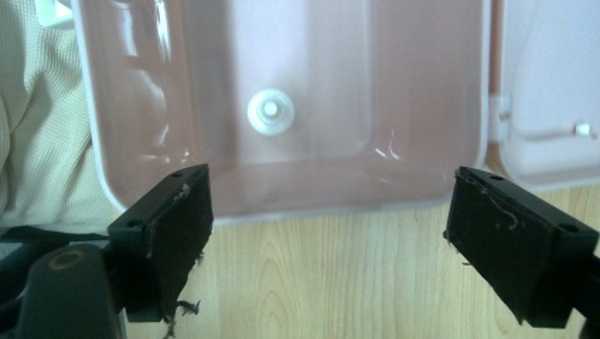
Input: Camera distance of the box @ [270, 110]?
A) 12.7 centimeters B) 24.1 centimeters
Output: B
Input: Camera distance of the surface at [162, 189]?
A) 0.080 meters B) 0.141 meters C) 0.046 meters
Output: A
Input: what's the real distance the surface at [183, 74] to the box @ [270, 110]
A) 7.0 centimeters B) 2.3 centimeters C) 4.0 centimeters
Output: A
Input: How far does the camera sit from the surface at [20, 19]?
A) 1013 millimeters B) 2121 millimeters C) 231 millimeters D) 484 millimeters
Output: C
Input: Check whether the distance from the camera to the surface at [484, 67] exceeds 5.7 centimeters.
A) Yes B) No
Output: A
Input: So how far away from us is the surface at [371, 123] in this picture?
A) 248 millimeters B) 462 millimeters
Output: A
